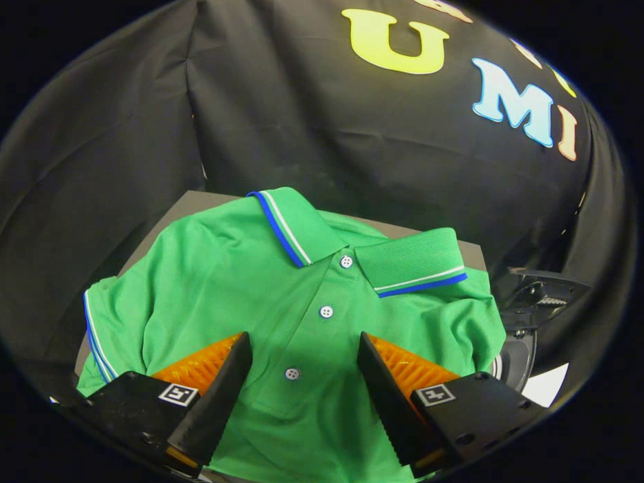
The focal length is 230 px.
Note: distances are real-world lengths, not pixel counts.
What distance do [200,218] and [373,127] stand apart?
63.3 cm

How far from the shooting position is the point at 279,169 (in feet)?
2.446

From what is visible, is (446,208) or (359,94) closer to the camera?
(359,94)

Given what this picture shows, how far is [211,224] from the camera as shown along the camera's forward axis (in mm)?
196

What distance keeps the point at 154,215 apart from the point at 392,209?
84.1 centimetres

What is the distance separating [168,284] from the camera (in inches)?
6.29

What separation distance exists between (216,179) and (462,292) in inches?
32.78

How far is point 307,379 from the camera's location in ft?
0.419

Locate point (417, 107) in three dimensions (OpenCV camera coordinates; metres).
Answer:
(0.299, -0.478, 0.534)

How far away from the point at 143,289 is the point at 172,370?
0.374ft

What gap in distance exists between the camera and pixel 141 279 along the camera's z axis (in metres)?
0.156

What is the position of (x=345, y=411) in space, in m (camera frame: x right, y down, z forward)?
(0.019, 0.131, 0.110)

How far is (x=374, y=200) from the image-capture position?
0.807 m

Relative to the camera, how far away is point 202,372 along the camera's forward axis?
0.082 meters

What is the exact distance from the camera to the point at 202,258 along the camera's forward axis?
18.3 cm

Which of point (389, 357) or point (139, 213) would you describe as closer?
point (389, 357)

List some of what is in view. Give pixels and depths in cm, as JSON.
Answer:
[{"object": "flat grey table", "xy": [193, 199], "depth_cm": 28.0}, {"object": "green polo shirt", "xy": [249, 284], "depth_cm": 17.5}]

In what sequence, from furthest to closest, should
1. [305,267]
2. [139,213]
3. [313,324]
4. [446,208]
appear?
[446,208]
[139,213]
[305,267]
[313,324]
